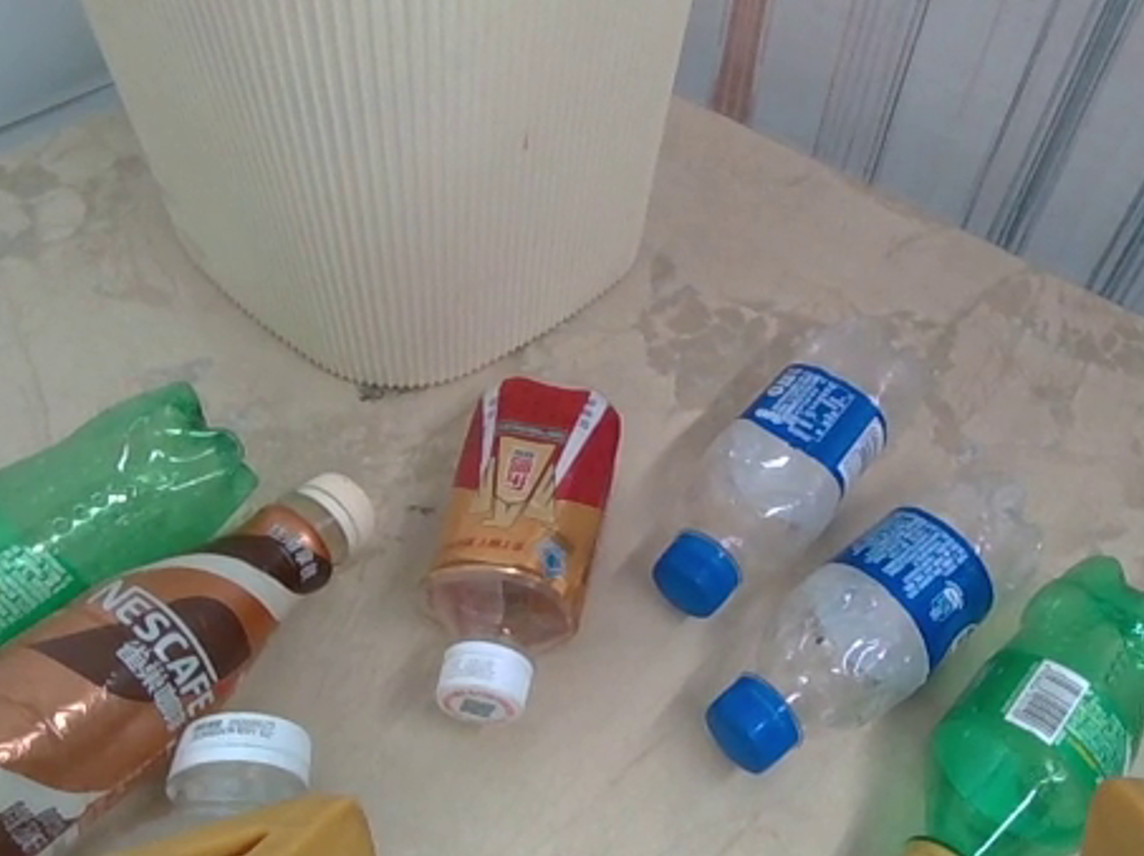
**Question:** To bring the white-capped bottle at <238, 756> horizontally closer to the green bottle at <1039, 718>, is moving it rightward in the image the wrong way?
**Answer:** no

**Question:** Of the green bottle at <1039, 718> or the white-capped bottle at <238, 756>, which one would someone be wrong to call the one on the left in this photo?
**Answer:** the green bottle

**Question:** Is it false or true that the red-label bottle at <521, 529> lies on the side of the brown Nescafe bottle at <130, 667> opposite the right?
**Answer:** false

